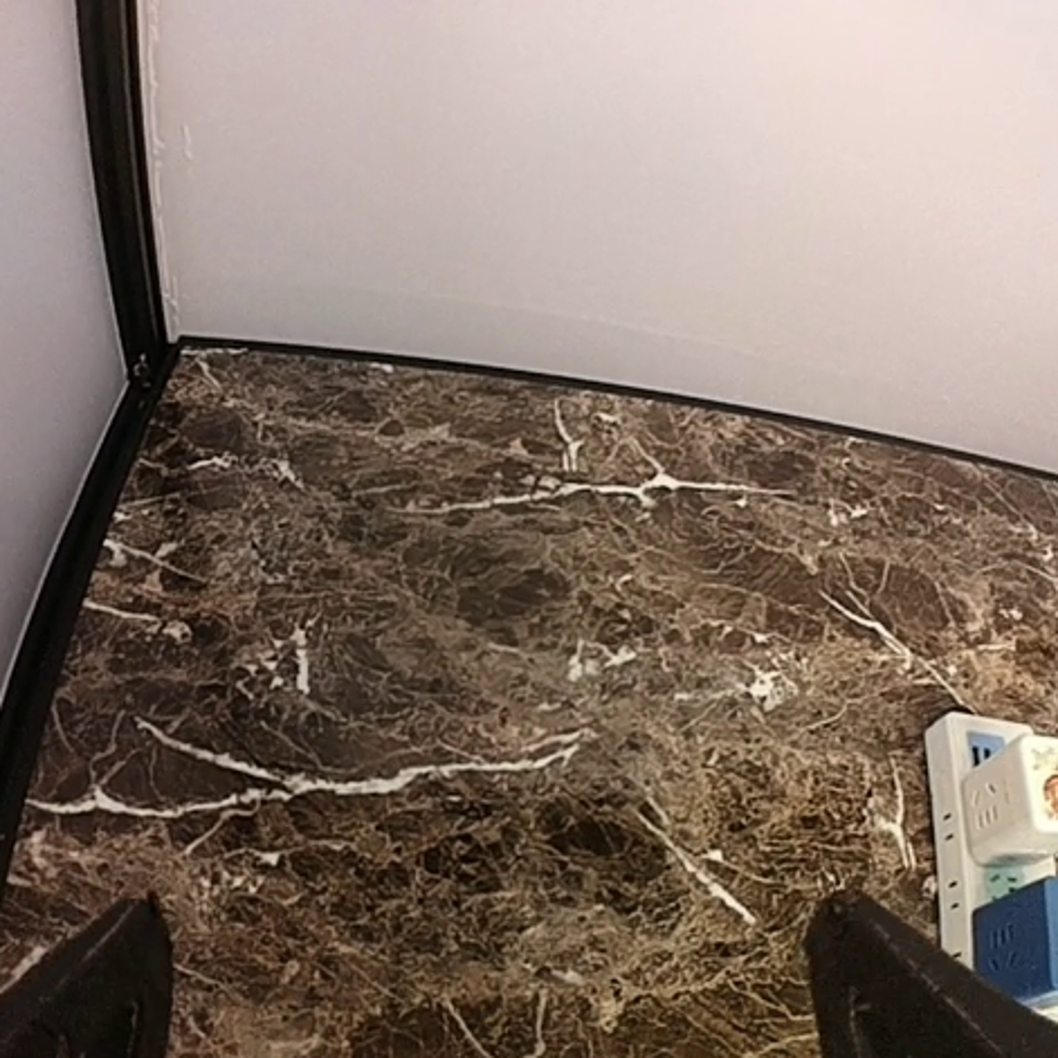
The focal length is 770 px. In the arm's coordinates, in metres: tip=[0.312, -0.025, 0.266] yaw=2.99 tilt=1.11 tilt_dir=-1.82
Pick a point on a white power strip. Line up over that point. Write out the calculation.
White power strip: pixel (967, 886)
Where the gripper would land: (385, 1035)
Offset right in the picture ≈ 0.306 m
Offset up in the picture ≈ 0.049 m
Picture right, in the arm's axes = (cos(yaw), sin(yaw)) = (cos(2.99), sin(2.99)) = (-0.989, 0.151)
Picture up, in the arm's axes = (-sin(yaw), cos(yaw)) = (-0.151, -0.989)
Move = offset right * picture right + offset up * picture up = 0.306 * (-0.989, 0.151) + 0.049 * (-0.151, -0.989) = (-0.310, -0.002) m
New position = tip + move = (0.312, -0.025) + (-0.310, -0.002) = (0.002, -0.027) m
Length of the move = sqrt((-0.310)^2 + (-0.002)^2) = 0.310 m
Lined up to begin with (within 0.02 m)? 0.310 >= 0.02, so no
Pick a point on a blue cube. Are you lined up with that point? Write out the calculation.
Blue cube: pixel (1047, 942)
Where the gripper would land: (385, 1035)
Offset right in the picture ≈ 0.294 m
Offset up in the picture ≈ 0.000 m
Picture right, in the arm's axes = (cos(yaw), sin(yaw)) = (cos(2.99), sin(2.99)) = (-0.989, 0.151)
Picture up, in the arm's axes = (-sin(yaw), cos(yaw)) = (-0.151, -0.989)
Move = offset right * picture right + offset up * picture up = 0.294 * (-0.989, 0.151) + 0.000 * (-0.151, -0.989) = (-0.291, 0.044) m
New position = tip + move = (0.312, -0.025) + (-0.291, 0.044) = (0.021, 0.019) m
Length of the move = sqrt((-0.291)^2 + 0.044^2) = 0.294 m
Lined up (within 0.02 m)? 0.294 >= 0.02, so no
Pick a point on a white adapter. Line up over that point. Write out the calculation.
White adapter: pixel (1027, 798)
Where the gripper would land: (385, 1035)
Offset right in the picture ≈ 0.308 m
Offset up in the picture ≈ 0.076 m
Picture right, in the arm's axes = (cos(yaw), sin(yaw)) = (cos(2.99), sin(2.99)) = (-0.989, 0.151)
Picture up, in the arm's axes = (-sin(yaw), cos(yaw)) = (-0.151, -0.989)
Move = offset right * picture right + offset up * picture up = 0.308 * (-0.989, 0.151) + 0.076 * (-0.151, -0.989) = (-0.316, -0.029) m
New position = tip + move = (0.312, -0.025) + (-0.316, -0.029) = (-0.004, -0.054) m
Length of the move = sqrt((-0.316)^2 + (-0.029)^2) = 0.317 m
Lined up to begin with (within 0.02 m)? 0.317 >= 0.02, so no
